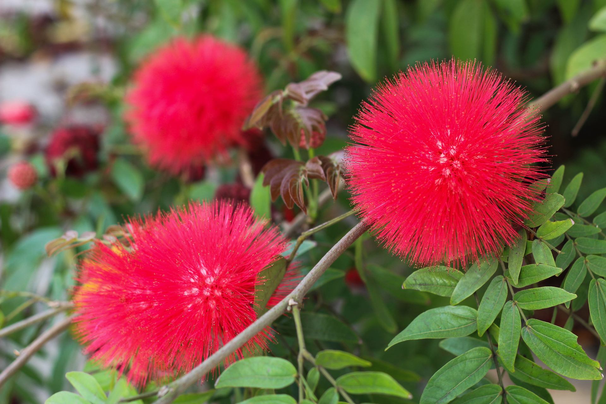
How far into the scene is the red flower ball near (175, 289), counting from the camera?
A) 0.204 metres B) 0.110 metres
A)

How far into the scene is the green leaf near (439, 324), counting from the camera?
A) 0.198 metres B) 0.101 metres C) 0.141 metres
A)

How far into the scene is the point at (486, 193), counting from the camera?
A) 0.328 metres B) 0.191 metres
B)

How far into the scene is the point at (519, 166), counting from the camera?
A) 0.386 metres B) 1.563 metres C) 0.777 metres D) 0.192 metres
D)

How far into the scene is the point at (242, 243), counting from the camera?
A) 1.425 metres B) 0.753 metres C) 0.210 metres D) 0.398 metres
C)

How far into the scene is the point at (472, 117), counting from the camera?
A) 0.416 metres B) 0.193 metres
B)

